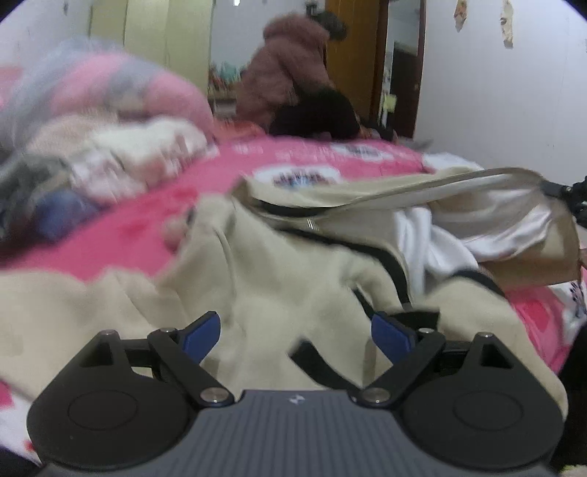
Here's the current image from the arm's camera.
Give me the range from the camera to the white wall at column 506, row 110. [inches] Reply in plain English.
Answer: Roughly 43.1 in from the viewpoint.
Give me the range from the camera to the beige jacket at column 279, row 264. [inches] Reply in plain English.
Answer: Roughly 9.5 in from the viewpoint.
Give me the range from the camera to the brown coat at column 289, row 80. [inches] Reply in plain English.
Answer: Roughly 37.1 in from the viewpoint.
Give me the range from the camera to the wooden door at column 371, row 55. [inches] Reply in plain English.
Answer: Roughly 90.1 in from the viewpoint.
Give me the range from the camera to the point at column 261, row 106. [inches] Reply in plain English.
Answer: Roughly 38.8 in from the viewpoint.
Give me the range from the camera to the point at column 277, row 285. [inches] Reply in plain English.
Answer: Roughly 9.2 in from the viewpoint.
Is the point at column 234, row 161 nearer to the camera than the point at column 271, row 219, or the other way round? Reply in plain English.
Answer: It's the point at column 271, row 219.
